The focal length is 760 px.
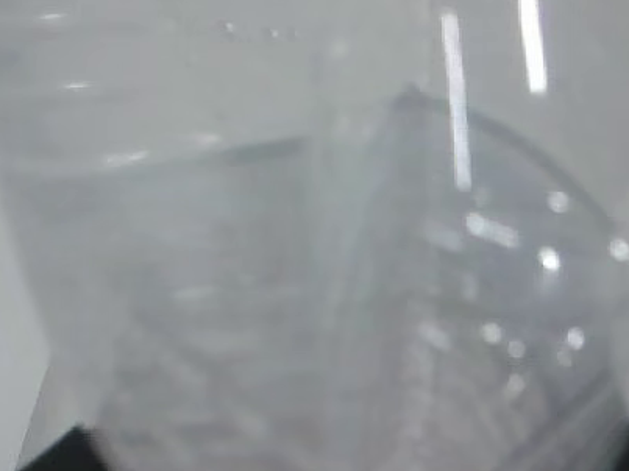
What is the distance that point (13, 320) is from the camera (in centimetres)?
50.7

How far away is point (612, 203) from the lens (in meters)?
0.406

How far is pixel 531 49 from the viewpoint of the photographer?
0.412 m

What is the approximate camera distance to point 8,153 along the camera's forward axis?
1.529 feet

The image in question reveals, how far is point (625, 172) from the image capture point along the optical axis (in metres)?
0.407

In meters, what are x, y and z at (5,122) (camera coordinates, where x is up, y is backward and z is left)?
(0.067, -0.462, 0.181)

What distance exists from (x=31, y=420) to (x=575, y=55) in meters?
0.417

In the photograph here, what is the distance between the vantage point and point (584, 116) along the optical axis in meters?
0.409

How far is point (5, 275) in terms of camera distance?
49.6cm

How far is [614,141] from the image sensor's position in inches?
16.06

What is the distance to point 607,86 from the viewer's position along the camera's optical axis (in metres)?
0.411

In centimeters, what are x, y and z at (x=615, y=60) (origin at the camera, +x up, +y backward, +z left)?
(9.7, -41.3, -16.6)

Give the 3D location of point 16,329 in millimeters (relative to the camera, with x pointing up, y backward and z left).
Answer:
(-61, -512, 191)
